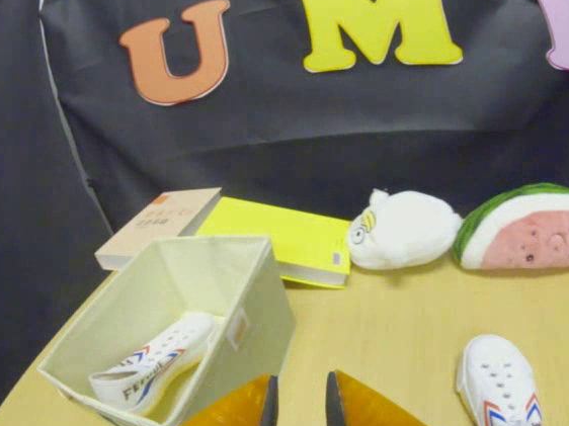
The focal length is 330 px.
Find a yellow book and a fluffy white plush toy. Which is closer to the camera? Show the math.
Yellow book: at (286, 237), depth ≈ 56.2 cm
Fluffy white plush toy: at (402, 228), depth ≈ 49.2 cm
Comparison: 49.2 < 56.2
Closer: fluffy white plush toy
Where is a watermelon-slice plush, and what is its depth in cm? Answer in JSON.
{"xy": [534, 226], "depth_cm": 41.0}
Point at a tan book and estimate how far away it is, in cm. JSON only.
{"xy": [159, 225], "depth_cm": 57.0}
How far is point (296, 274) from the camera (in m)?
0.527
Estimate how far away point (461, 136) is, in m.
0.634
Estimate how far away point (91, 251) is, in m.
0.855
